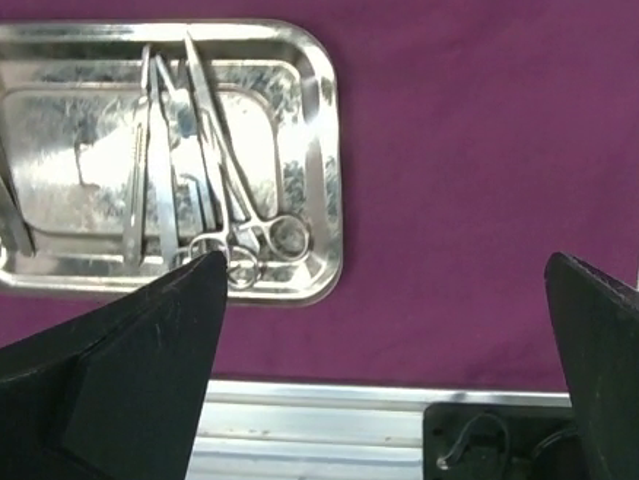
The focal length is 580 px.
Relative to the gripper, how far over to the left or right is the tray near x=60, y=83? -> left by 18.7 cm
Tell me how much farther the gripper must advance to line up with the tray. -> 17.3 cm
